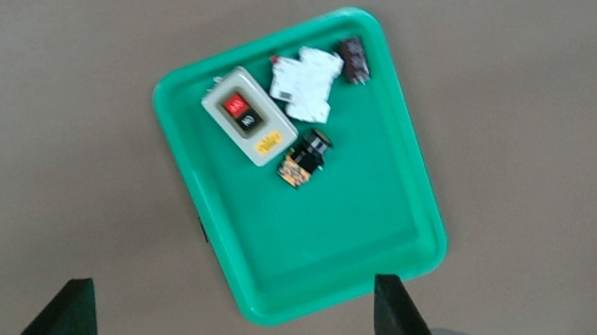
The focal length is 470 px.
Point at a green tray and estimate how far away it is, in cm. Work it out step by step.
Pixel: (361, 236)
Edge pixels: (257, 39), (351, 299)
Size in pixels = √((351 - 257)² + (299 - 39)²) = 276 px
Actual size ≈ 33.3 cm
Depth = focal length × actual size / size in pixels = 470 × 33.3 / 276 = 56.7 cm
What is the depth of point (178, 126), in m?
0.531
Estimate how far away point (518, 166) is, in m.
0.576
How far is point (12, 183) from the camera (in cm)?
56.1
